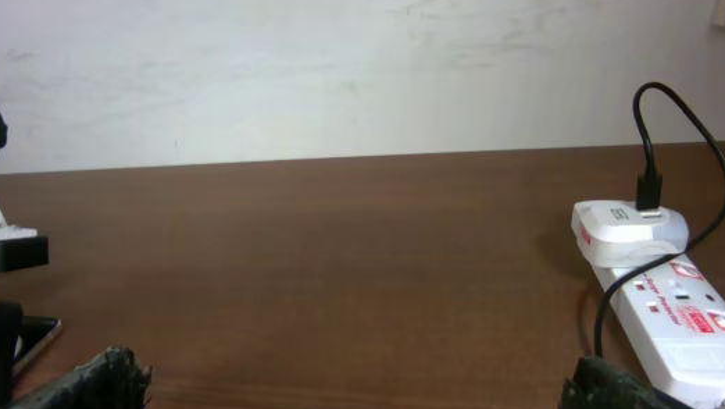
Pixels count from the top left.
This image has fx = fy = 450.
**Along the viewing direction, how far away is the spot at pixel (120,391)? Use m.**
Approximately 0.086 metres.

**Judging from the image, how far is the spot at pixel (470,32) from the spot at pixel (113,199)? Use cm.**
Approximately 49.3 centimetres.

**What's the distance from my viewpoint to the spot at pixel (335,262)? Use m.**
Approximately 0.416 metres.

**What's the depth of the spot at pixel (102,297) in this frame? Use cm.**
Approximately 39.9 centimetres.

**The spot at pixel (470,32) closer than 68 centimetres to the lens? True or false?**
True.

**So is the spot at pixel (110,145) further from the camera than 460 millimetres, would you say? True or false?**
True.

